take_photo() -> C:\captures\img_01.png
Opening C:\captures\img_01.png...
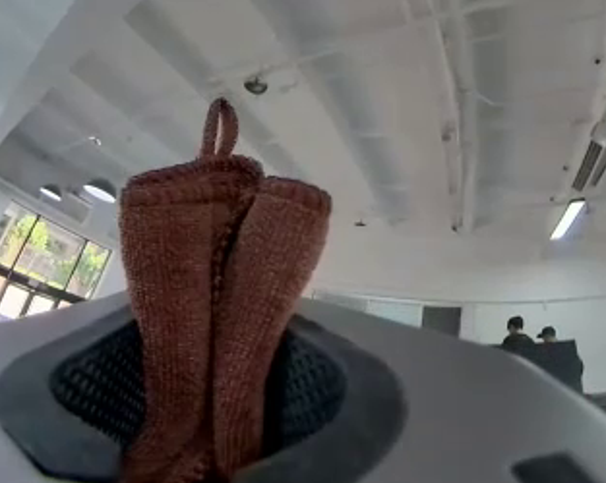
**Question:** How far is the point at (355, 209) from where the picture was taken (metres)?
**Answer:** 6.50

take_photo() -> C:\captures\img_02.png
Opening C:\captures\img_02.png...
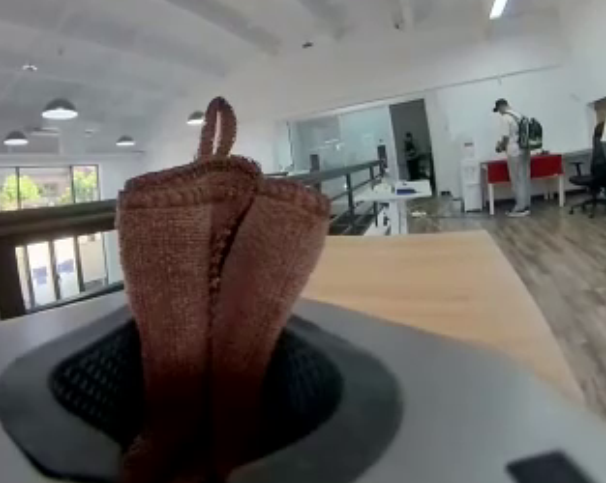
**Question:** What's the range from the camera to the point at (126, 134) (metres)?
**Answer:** 7.43

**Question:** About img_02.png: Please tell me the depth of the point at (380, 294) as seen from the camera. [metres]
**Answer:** 0.82

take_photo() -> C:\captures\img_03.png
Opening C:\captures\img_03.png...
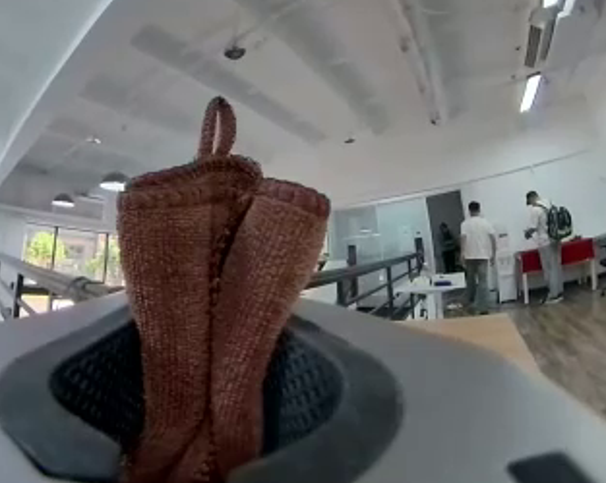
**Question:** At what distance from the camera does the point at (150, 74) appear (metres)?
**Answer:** 3.49

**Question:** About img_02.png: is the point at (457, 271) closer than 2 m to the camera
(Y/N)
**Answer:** Y

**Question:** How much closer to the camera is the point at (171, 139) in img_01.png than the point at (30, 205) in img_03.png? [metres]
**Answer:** 1.08

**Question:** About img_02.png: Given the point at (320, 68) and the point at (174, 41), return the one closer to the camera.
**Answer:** point at (174, 41)

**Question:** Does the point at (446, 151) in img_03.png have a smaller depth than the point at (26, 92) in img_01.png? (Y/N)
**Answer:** N

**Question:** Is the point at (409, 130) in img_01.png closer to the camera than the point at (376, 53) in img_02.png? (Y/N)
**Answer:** Y

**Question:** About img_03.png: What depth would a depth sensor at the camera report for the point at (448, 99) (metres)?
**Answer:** 5.44

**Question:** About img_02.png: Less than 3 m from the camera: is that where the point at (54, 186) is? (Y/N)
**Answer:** N

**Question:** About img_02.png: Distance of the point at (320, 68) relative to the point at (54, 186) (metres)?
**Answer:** 8.31

